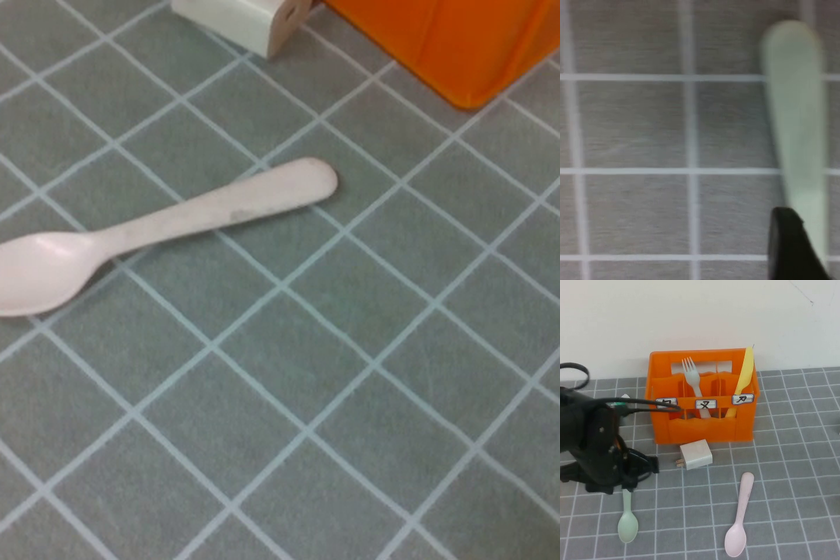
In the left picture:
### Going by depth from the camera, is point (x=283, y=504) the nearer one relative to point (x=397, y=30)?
yes

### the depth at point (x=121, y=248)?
Roughly 31.9 cm.

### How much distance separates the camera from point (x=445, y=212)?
That's 36.1 cm.

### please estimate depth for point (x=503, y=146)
That's 38.6 cm.

